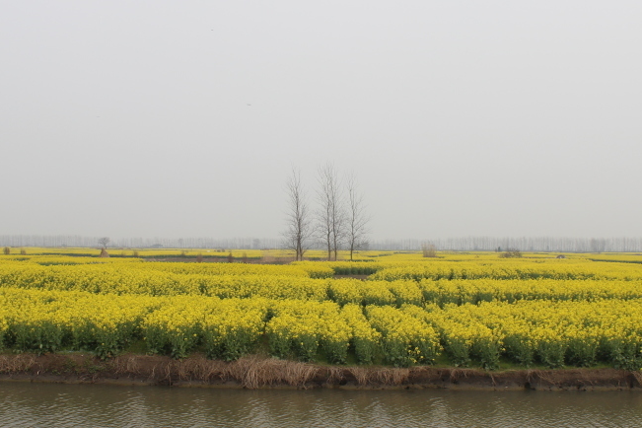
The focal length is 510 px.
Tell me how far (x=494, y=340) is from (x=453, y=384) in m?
1.93

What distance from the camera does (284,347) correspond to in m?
15.9

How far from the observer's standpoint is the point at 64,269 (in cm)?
3060

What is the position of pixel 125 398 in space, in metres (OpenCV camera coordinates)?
(-5.37, 5.14, 14.29)

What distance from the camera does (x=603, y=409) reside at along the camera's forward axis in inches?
520

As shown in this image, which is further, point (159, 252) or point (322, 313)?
point (159, 252)

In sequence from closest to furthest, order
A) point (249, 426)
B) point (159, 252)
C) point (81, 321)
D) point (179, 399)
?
point (249, 426) < point (179, 399) < point (81, 321) < point (159, 252)

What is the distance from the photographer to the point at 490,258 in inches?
2118

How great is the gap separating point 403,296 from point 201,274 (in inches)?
539

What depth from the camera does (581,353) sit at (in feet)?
50.6

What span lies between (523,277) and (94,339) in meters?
28.2

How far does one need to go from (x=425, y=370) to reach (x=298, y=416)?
178 inches

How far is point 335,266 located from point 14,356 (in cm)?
2770

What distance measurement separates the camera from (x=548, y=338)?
15666mm

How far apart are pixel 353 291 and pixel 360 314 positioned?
524 cm

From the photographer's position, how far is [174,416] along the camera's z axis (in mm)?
12724

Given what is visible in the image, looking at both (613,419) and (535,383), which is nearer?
(613,419)

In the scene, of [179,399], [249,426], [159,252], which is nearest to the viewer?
[249,426]

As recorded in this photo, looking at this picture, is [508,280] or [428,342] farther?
[508,280]

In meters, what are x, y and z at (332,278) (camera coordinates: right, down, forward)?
(0.79, 4.09, 31.78)

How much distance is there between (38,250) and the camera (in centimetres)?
6993

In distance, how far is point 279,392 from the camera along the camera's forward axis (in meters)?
14.7

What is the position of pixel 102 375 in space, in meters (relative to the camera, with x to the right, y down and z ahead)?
(-6.66, 4.96, 15.84)
